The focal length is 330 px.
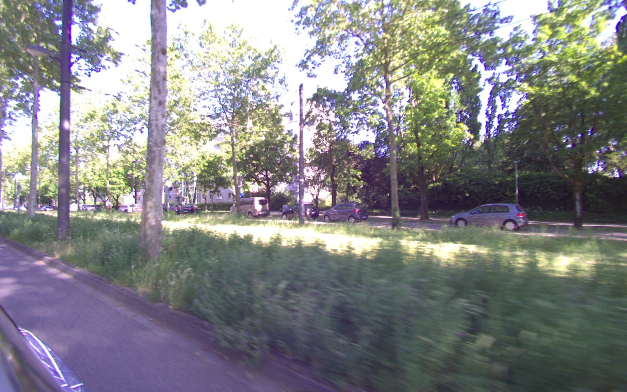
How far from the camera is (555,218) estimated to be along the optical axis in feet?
80.3

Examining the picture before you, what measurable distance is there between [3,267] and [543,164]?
127ft

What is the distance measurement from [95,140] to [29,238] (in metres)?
34.4

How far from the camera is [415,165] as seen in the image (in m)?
23.7

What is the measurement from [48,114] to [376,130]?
1763 inches

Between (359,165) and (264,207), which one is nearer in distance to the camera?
(264,207)

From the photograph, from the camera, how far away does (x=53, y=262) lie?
24.9 ft

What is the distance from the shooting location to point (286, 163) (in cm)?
3406

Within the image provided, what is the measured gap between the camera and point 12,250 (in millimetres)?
10688

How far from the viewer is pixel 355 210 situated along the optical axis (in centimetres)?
2471

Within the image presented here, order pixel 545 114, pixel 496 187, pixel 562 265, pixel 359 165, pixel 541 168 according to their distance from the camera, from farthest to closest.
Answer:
1. pixel 359 165
2. pixel 541 168
3. pixel 496 187
4. pixel 545 114
5. pixel 562 265

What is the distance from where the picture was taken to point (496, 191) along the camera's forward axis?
91.2 ft

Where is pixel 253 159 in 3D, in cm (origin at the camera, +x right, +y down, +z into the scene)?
(-610, -384, 3613)

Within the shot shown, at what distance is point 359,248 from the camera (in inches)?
371

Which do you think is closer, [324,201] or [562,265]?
[562,265]

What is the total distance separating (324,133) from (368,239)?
1633 centimetres

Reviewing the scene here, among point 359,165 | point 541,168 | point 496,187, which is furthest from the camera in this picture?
point 359,165

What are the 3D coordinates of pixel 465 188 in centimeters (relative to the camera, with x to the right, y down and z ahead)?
(1397, -53, 2908)

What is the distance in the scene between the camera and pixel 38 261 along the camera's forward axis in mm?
8360

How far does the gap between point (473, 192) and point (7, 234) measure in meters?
30.9

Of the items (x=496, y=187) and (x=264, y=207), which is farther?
(x=264, y=207)

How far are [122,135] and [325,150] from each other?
2674 centimetres

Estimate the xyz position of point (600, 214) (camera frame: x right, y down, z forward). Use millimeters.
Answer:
(20772, 1361, 23163)
